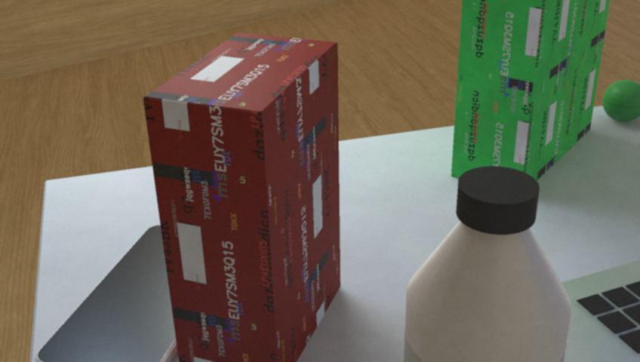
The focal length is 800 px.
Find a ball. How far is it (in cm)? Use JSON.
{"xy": [623, 100], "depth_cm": 73.5}
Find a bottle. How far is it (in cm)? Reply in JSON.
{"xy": [488, 281], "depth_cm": 29.6}
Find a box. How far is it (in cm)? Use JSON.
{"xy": [249, 196], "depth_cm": 39.1}
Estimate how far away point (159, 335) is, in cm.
48.1
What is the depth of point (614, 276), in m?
0.52
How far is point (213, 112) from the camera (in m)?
0.38
